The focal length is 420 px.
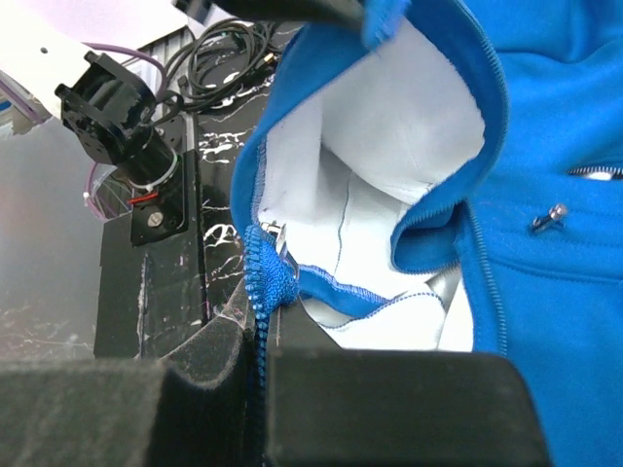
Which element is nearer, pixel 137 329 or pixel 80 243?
pixel 137 329

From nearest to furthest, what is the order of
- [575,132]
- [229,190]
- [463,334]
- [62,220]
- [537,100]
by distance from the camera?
[463,334], [575,132], [537,100], [229,190], [62,220]

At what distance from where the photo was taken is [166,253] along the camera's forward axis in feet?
1.48

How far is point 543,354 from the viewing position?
25.7 centimetres

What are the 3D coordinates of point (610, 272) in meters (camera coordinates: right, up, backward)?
(0.185, -0.025, -0.268)

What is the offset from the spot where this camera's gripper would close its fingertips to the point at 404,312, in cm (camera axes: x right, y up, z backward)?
(8.0, -3.6, -14.9)

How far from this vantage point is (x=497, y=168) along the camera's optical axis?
1.028 ft

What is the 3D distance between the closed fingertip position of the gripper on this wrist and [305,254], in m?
0.18

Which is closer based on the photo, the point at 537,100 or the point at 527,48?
the point at 537,100

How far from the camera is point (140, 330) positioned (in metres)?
0.40

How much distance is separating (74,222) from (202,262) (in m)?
0.21

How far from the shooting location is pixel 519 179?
30.2 centimetres

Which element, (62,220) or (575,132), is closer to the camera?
(575,132)

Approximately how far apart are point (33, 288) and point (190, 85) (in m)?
0.34

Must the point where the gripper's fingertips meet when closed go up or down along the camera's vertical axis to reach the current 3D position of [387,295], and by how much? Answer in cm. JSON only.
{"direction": "down", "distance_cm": 2.5}

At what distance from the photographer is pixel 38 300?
1.540 feet

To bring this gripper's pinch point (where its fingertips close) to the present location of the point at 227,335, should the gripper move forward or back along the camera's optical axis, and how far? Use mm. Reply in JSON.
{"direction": "back", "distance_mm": 59}

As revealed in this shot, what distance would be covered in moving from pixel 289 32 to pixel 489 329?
0.50 metres

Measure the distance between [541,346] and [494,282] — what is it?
4.7cm

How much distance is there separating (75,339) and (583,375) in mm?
438

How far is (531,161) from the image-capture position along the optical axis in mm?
307

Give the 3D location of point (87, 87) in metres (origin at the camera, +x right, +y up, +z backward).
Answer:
(-0.216, 0.141, -0.395)

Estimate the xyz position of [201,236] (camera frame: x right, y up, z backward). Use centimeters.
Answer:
(-12.1, -0.4, -45.4)

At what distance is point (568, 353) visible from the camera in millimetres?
251

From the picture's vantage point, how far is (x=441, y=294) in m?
0.30

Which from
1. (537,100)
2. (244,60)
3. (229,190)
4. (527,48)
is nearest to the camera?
(537,100)

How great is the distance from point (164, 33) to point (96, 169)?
287mm
